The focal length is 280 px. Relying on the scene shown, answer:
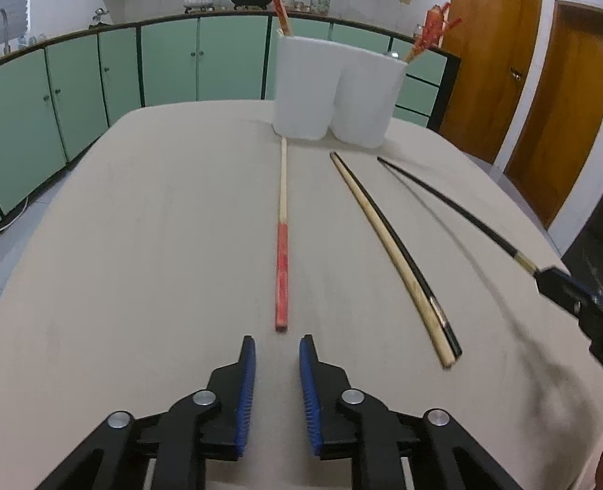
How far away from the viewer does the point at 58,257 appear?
0.141 m

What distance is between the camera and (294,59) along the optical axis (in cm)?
24.8

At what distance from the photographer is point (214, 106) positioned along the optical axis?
0.381 meters

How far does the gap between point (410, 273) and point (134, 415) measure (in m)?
0.173

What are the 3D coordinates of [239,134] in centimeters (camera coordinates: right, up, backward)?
(-6.9, 12.8, -30.3)

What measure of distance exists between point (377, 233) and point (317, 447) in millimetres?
165

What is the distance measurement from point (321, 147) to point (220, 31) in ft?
5.587

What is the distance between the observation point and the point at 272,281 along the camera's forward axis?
158mm

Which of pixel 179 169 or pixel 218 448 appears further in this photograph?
pixel 179 169

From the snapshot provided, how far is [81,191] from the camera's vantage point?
19.5 centimetres

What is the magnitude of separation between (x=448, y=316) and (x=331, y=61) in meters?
0.261

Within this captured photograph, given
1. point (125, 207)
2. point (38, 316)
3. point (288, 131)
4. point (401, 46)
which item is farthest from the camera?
point (401, 46)

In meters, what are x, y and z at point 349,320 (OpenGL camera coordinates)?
(0.026, -0.040, -0.147)

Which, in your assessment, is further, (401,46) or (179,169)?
(401,46)

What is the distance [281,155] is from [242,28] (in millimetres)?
1678

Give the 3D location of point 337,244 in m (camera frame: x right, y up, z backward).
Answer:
(0.024, 0.000, -0.189)

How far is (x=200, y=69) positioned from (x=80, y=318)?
1.951 metres

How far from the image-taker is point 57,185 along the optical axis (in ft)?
3.313

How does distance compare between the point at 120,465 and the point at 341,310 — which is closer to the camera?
the point at 120,465

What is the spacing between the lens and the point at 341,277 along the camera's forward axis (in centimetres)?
16.8

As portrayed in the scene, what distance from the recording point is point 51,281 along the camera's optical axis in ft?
0.415

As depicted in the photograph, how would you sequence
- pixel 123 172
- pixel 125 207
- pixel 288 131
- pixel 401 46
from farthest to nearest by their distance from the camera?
pixel 401 46
pixel 288 131
pixel 123 172
pixel 125 207

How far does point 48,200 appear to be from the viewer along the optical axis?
920 millimetres
